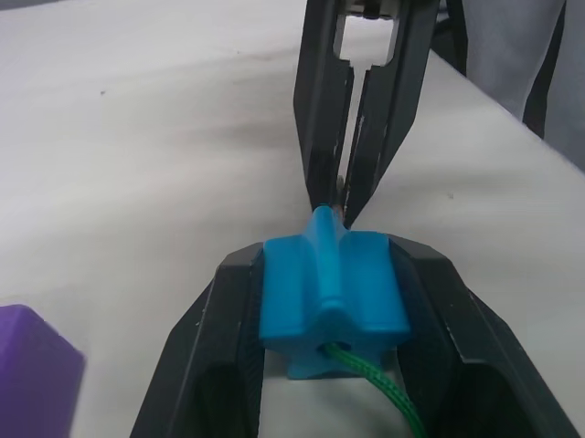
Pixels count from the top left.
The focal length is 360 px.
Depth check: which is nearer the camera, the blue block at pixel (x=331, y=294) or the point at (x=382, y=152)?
the blue block at pixel (x=331, y=294)
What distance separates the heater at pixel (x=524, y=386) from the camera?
This photo doesn't show any heater.
